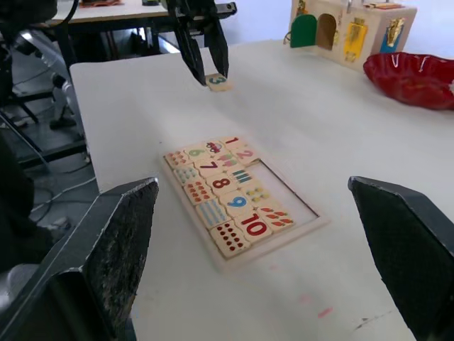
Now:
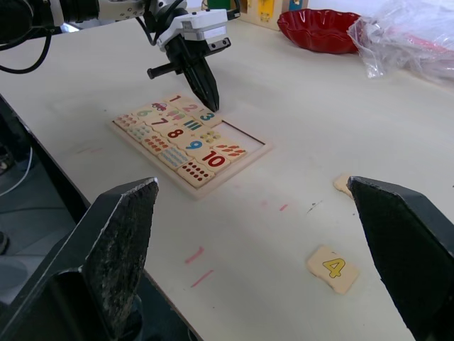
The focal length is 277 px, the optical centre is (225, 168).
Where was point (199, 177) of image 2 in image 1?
[232, 246]
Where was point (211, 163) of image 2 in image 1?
[250, 229]
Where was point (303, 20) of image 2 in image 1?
[396, 65]
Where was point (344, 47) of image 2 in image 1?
[443, 103]
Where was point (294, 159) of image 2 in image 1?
[352, 245]
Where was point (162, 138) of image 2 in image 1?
[205, 186]
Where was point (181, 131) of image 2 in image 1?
[228, 182]
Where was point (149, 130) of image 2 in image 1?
[195, 174]
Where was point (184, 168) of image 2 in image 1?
[219, 229]
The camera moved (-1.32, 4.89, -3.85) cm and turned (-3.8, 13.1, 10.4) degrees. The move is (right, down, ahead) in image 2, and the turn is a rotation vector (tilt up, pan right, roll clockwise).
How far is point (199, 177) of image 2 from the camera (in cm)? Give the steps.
In image 1: (232, 246)
Lens distortion: small
Corrected for the turn = (232, 246) rotated by (3.8, -13.1, -10.4) degrees = (181, 231)
Shift in y = 231 - 177 = 54 px
Pixels from centre = 231 - 168 = 63 px
Depth = (focal length × move down - pixels from centre × move ahead) / shift = (277 × 4.89 - 63 × (-3.85)) / 54 = (1354.53 - (-242.55)) / 54 = 1597.08 / 54 = 29.6 cm
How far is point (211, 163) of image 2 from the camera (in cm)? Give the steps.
In image 1: (250, 229)
Lens distortion: small
Corrected for the turn = (250, 229) rotated by (3.8, -13.1, -10.4) degrees = (196, 210)
Shift in y = 210 - 163 = 47 px
Pixels from centre = 210 - 168 = 42 px
Depth = (focal length × move down - pixels from centre × move ahead) / shift = (277 × 4.89 - 42 × (-3.85)) / 47 = (1354.53 - (-161.7)) / 47 = 1516.23 / 47 = 32.3 cm
